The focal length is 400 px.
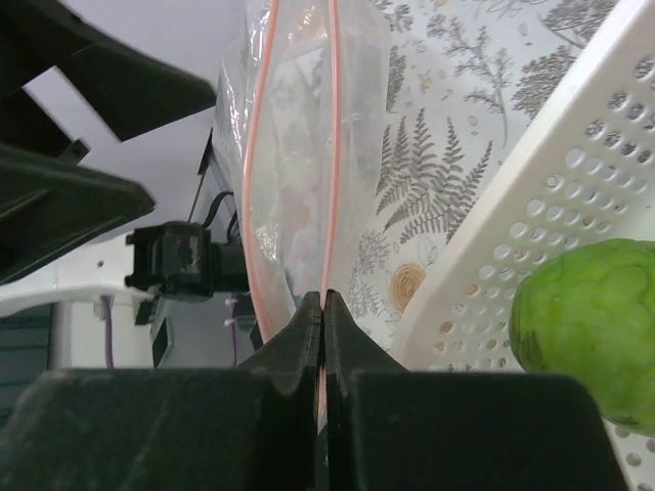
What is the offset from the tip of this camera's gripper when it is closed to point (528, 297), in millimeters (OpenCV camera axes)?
(80, -1, 8)

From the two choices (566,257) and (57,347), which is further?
(57,347)

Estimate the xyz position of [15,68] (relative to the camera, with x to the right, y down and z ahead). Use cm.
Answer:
(-15.6, -9.1, 19.8)

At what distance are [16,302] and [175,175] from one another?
0.356m

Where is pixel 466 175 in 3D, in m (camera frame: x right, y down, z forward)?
(0.094, -0.051, 0.273)

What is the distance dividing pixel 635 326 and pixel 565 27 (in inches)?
7.21

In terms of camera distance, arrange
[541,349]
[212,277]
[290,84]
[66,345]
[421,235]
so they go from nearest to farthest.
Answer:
[290,84] → [541,349] → [421,235] → [212,277] → [66,345]

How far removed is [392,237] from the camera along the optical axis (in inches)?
12.85

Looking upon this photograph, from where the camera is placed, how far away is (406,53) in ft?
1.077

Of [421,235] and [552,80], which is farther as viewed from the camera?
[421,235]

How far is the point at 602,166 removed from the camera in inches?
6.32

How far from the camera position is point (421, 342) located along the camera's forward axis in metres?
0.191

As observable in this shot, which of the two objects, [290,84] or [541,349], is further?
[541,349]

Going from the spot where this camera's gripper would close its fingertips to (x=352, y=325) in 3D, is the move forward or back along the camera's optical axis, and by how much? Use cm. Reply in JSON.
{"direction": "back", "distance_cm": 4.1}

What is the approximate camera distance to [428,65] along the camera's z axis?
0.308m

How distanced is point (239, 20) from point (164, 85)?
0.454 m

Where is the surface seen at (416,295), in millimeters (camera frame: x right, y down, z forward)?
(41, 21, 187)

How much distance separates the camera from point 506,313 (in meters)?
0.204

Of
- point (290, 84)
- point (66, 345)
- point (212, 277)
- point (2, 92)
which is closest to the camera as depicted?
point (290, 84)

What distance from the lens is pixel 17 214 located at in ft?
0.501

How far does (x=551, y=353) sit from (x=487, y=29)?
22.5cm

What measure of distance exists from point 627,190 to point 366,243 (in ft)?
0.670

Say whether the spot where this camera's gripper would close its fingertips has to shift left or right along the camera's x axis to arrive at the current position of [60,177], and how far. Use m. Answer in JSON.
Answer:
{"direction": "left", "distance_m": 0.095}

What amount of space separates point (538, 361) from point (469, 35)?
0.233 m

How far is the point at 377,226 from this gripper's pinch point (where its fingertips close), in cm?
20.2

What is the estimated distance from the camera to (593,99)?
13.9 cm

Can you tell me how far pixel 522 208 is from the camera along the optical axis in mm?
162
